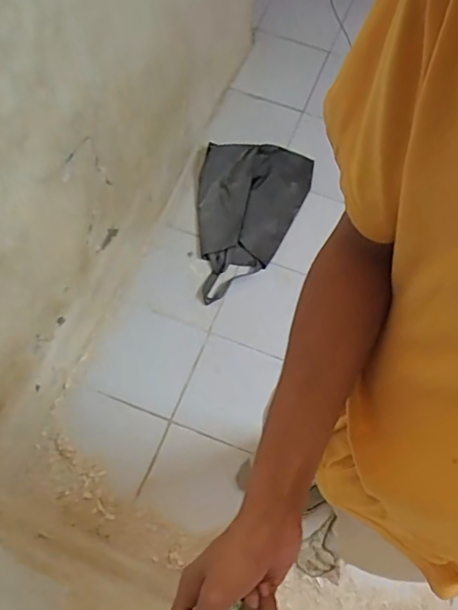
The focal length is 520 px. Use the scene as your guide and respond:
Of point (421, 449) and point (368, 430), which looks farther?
point (368, 430)

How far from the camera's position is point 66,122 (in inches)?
44.37

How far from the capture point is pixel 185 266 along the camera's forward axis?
168.3 cm

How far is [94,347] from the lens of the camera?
1.589 metres

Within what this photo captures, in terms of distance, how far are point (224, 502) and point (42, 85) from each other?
3.656 feet

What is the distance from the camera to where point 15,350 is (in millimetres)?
1250

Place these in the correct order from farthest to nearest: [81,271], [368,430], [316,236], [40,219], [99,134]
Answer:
[316,236]
[81,271]
[99,134]
[40,219]
[368,430]

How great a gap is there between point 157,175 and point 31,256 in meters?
0.582

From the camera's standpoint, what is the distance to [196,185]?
6.022 ft

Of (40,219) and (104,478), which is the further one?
(104,478)

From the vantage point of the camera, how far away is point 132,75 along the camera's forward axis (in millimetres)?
1309

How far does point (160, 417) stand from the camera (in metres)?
1.569

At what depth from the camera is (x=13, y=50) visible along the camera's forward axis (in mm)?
909

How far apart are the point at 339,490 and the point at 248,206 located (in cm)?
129.9

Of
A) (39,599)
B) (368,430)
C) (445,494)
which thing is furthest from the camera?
(39,599)

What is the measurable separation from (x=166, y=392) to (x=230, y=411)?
21.2 cm

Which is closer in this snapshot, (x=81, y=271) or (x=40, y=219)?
(x=40, y=219)

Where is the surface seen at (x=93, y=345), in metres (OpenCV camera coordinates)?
(-0.415, 0.126, 1.600)

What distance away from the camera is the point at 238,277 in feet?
5.524

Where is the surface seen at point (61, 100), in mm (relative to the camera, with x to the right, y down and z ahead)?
(-332, -406, 1087)

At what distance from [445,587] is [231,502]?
995 millimetres

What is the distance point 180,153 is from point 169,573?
49.89 inches

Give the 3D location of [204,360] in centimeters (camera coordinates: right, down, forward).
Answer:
(-7.4, 17.4, 160.0)
